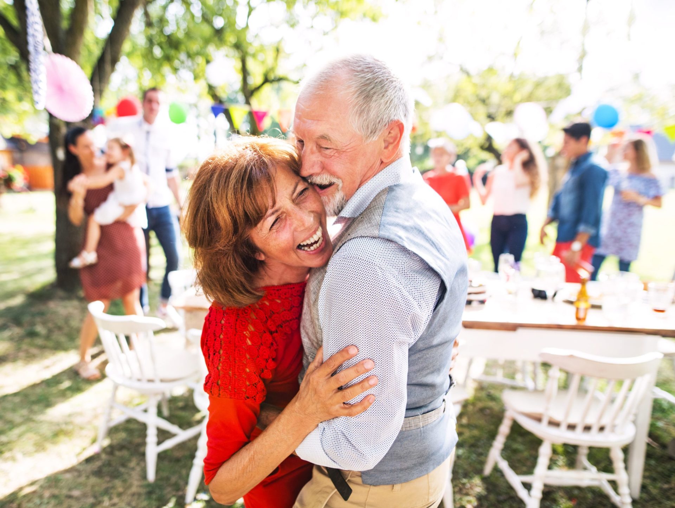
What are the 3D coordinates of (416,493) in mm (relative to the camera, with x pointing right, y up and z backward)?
(209, -631, -1183)

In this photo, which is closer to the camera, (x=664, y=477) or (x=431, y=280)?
(x=431, y=280)

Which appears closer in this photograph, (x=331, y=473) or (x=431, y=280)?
(x=431, y=280)

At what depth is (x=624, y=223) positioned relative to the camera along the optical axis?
4.60 metres

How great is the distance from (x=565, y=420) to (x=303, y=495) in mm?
1536

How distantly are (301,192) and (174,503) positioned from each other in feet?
7.21

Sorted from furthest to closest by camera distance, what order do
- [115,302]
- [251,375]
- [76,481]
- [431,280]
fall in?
[115,302], [76,481], [251,375], [431,280]

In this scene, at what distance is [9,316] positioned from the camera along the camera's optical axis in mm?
5234

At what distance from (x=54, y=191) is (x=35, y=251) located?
4.35 m

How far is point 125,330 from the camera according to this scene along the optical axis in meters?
2.49

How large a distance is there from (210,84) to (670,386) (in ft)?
31.8

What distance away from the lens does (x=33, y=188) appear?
24.9 metres

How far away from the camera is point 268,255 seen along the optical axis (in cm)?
126

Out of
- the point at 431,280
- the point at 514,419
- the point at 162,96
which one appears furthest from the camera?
the point at 162,96

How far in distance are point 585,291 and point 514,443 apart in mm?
1216

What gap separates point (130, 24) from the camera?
5.56 meters

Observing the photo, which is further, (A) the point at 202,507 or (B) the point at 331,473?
(A) the point at 202,507

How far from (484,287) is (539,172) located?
282 cm

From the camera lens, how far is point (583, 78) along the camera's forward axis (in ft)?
19.5

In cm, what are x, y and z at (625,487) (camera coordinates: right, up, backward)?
(148, -120, -230)

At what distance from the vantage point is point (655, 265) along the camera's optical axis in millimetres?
7816

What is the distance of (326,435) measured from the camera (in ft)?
3.38

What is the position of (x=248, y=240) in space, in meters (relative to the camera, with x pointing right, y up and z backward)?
(-0.25, 0.04, -1.24)
